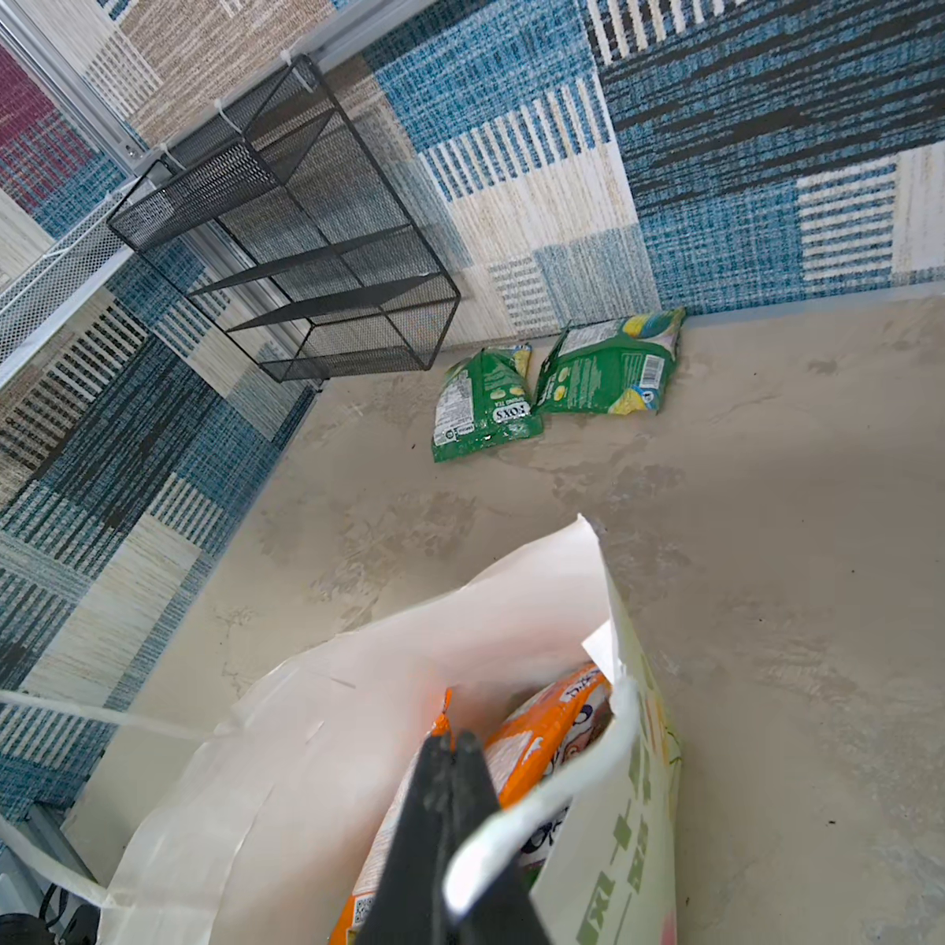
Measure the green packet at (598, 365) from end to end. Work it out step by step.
Actual size ≈ 14.7 cm
Edges: (541, 371), (676, 359)
Apparent size = √((676 - 541)² + (371 - 359)²) = 136 px
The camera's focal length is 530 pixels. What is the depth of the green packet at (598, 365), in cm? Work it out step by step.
Depth = focal length × actual size / apparent size = 530 × 14.7 / 136 = 57.3 cm
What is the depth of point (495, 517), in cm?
57.4
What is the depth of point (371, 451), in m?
0.77
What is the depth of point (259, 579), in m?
0.73
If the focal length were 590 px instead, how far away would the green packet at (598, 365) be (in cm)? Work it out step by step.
Depth = focal length × actual size / apparent size = 590 × 14.7 / 136 = 63.8 cm
